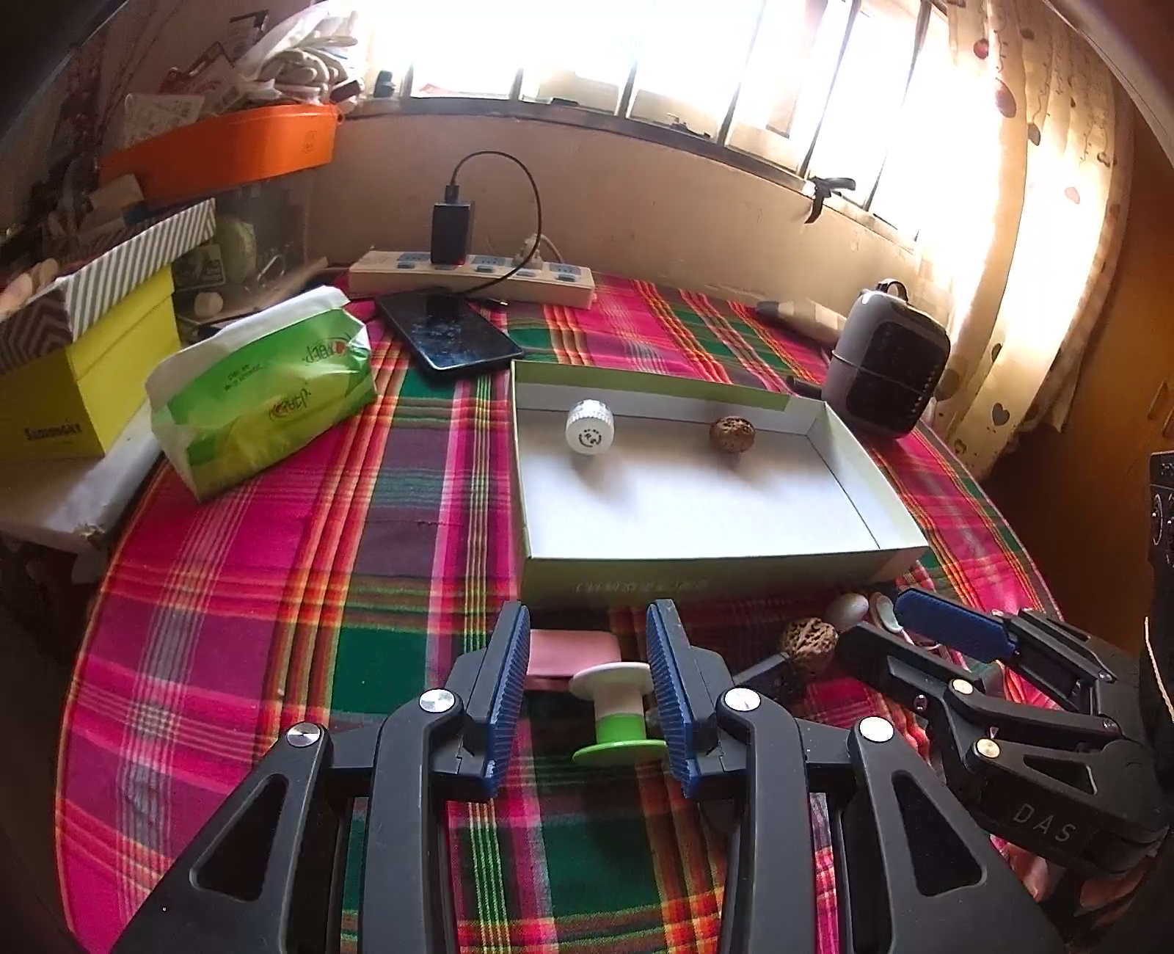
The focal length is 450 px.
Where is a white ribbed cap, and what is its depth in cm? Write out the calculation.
Pixel: (589, 426)
Endpoints: (589, 399), (589, 456)
Span in pixels = 456 - 399 = 57 px
Actual span ≈ 3.2 cm
Distance from the camera = focal length × actual span / span in pixels = 450 × 3.2 / 57 = 25.3 cm
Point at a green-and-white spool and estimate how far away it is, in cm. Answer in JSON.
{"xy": [615, 712], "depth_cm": 13.7}
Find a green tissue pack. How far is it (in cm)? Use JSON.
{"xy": [265, 390], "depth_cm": 19.5}
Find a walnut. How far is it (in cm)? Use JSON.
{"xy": [732, 431], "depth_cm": 27.3}
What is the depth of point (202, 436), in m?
0.161
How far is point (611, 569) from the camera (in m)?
0.169
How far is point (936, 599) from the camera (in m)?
0.142
